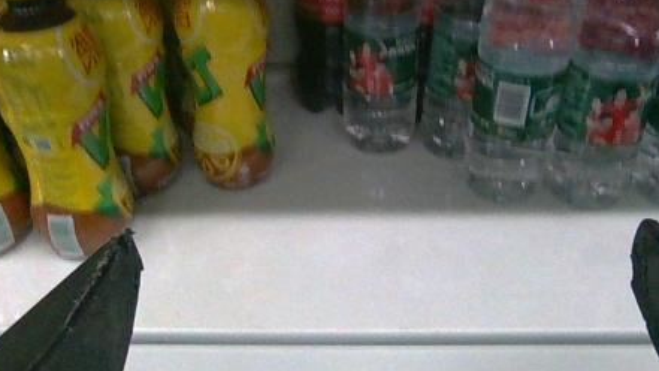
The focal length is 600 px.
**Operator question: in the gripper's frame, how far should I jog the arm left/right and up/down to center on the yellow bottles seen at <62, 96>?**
left 16.1 cm; down 9.4 cm

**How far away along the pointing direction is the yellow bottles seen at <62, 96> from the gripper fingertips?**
23.4 cm

